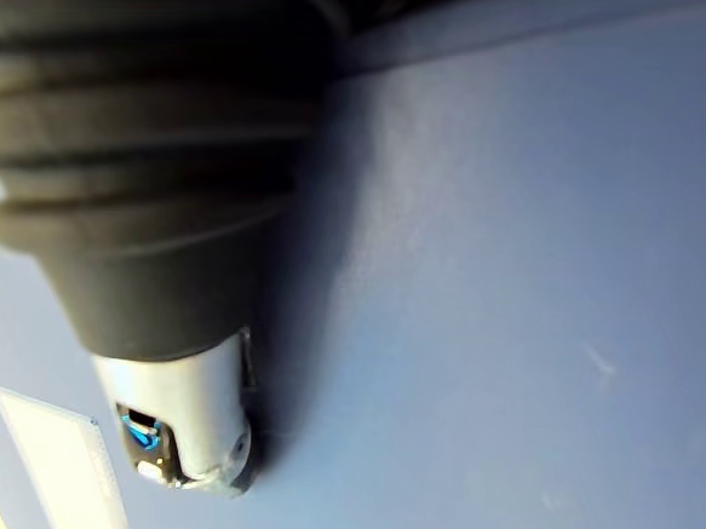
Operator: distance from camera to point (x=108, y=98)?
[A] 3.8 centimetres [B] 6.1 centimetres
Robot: [B]
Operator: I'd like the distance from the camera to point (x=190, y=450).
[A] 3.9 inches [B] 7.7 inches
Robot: [A]
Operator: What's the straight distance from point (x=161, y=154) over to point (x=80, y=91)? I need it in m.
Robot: 0.015 metres
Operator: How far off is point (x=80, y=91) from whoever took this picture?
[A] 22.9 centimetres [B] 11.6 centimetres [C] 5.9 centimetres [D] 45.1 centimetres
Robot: [C]
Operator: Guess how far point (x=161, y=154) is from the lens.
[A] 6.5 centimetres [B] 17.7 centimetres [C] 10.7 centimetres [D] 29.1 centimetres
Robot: [A]
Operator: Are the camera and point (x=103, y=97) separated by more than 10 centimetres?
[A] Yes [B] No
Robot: [B]
